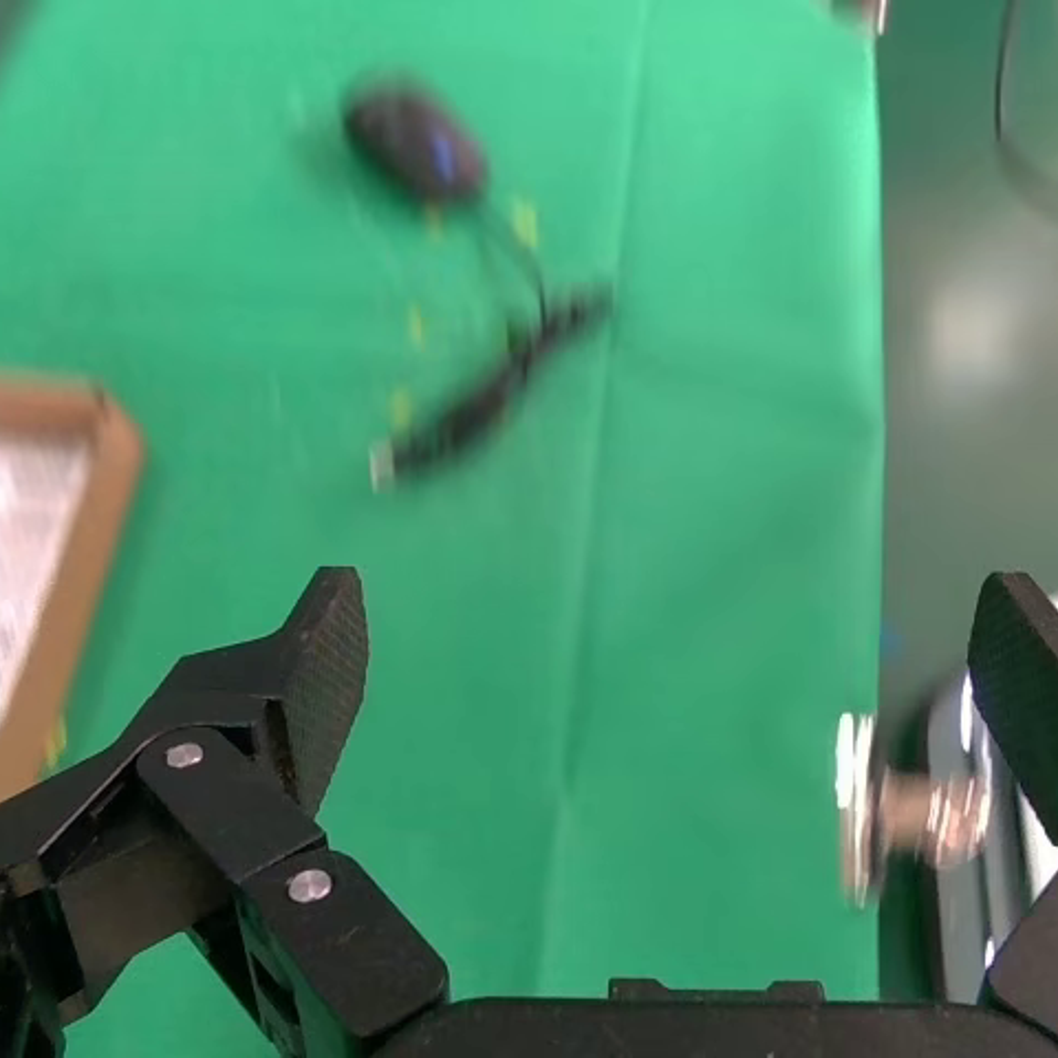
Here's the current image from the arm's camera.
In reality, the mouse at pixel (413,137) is 5.8 cm wide.
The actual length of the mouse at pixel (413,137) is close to 9.3 cm.
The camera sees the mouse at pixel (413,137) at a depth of 58.1 cm.
